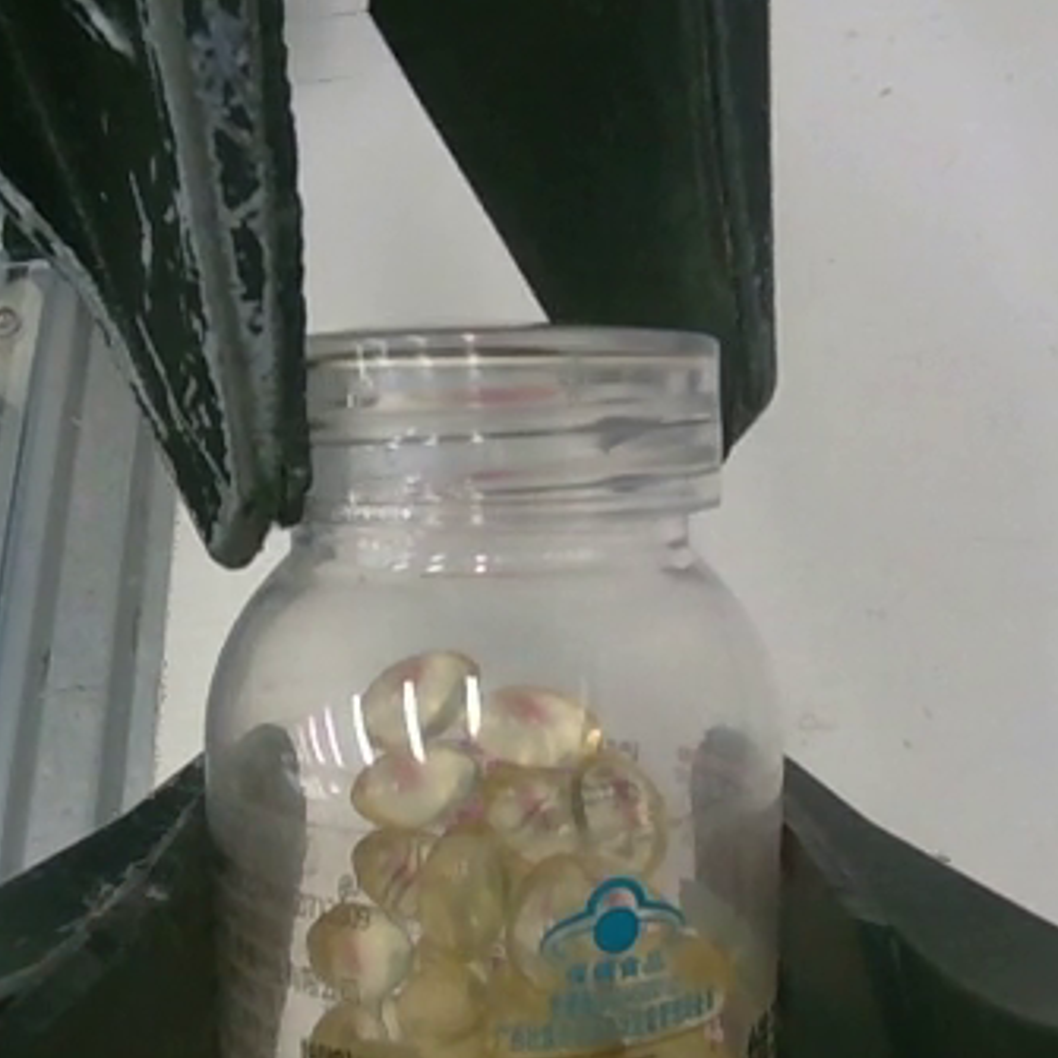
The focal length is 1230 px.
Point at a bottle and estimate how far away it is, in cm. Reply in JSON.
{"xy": [497, 737], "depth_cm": 8.7}
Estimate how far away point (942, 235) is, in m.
0.445
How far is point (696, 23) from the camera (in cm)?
9.9
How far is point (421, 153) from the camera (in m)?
0.489
